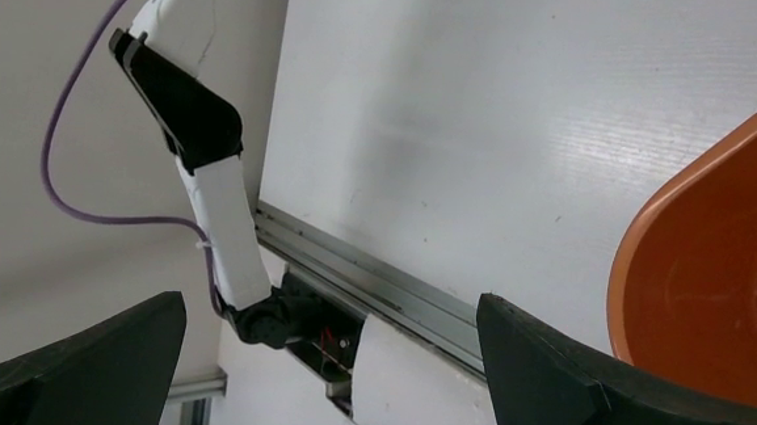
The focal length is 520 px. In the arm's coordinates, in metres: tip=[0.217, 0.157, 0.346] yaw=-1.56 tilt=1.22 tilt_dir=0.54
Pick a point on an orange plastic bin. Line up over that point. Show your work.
Orange plastic bin: pixel (682, 286)
Going straight down, the gripper lands at: (612, 293)
Error right in the picture ≈ 0.012 m
Error up in the picture ≈ 0.003 m
Picture right, in the arm's axes = (cos(yaw), sin(yaw)) = (cos(-1.56), sin(-1.56)) = (0.011, -1.000)
Picture up, in the arm's axes = (-sin(yaw), cos(yaw)) = (1.000, 0.011)
Move = error right * picture right + error up * picture up = 0.012 * (0.011, -1.000) + 0.003 * (1.000, 0.011) = (0.003, -0.012) m
Goal = tip + move = (0.217, 0.157) + (0.003, -0.012) = (0.220, 0.145) m
Length of the move = sqrt(0.003^2 + (-0.012)^2) = 0.012 m
Lined up before moving (within 0.02 m)? 0.012 < 0.02, so yes
